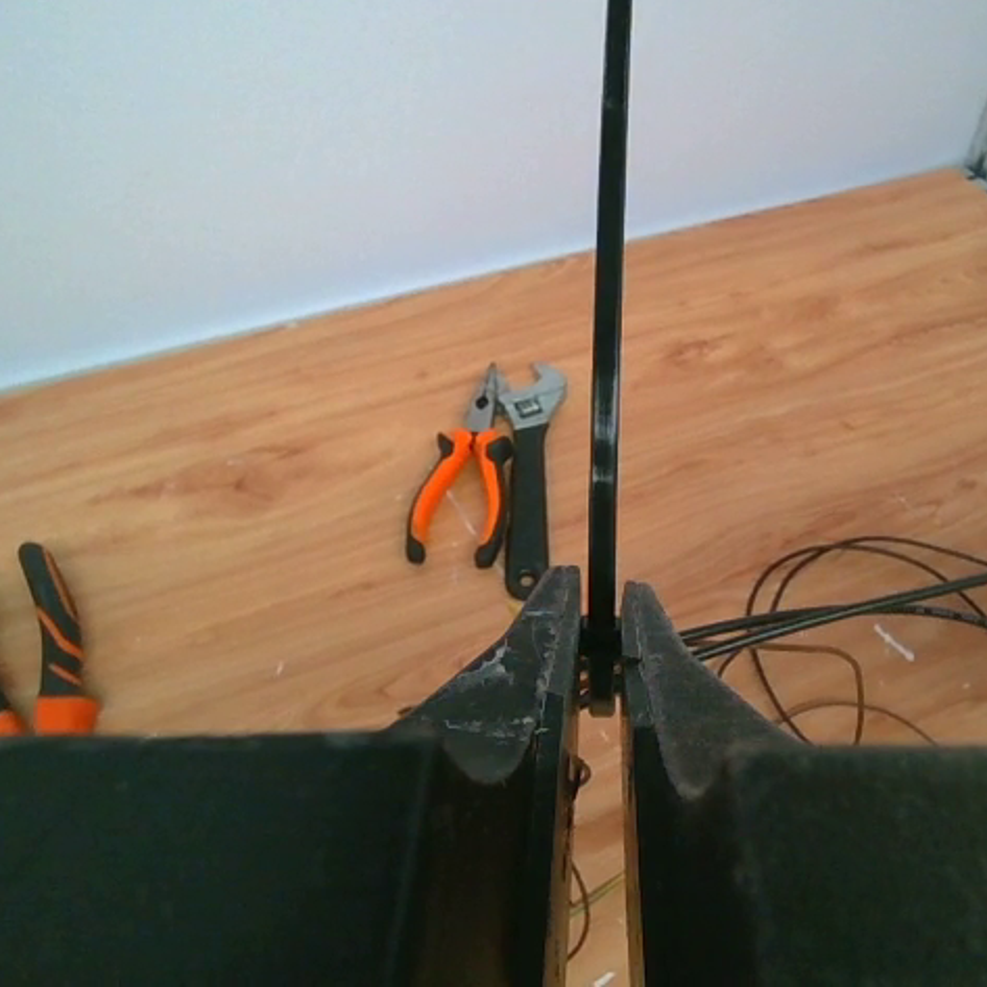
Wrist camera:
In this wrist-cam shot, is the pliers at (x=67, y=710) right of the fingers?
nope
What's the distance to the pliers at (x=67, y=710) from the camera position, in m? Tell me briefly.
0.384 m, roughly.
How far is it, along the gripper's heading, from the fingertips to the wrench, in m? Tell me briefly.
0.305 m more.
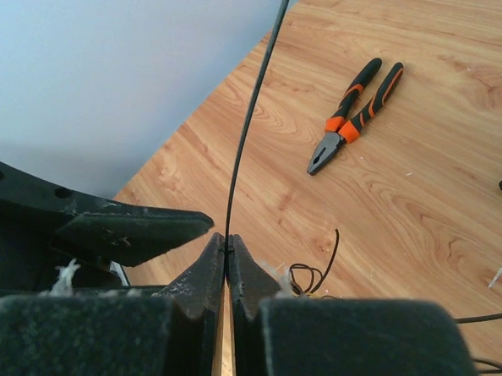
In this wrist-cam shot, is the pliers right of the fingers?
yep
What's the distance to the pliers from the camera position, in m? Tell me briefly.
0.454 m, roughly.
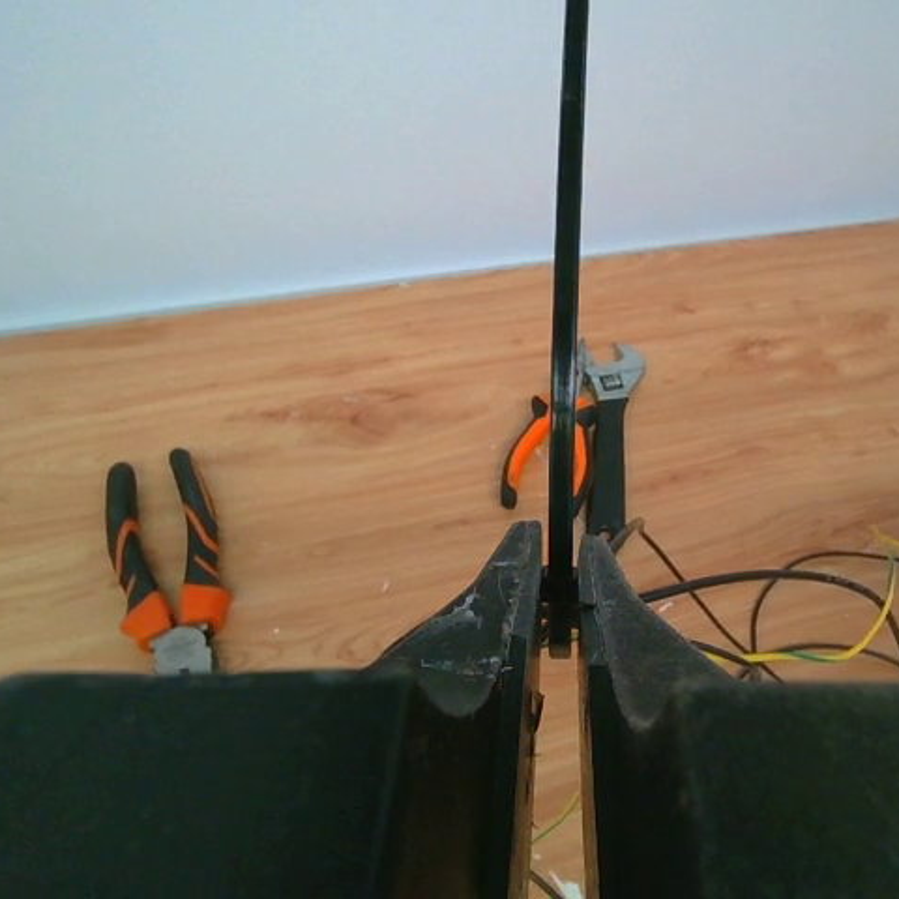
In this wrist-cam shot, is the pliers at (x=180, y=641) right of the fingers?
nope
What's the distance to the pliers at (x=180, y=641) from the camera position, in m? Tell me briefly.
0.383 m, roughly.
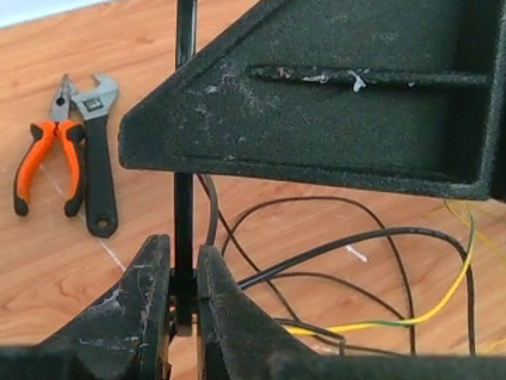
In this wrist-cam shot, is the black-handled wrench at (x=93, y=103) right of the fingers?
nope
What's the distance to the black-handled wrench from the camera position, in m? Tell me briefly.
0.516 m, roughly.
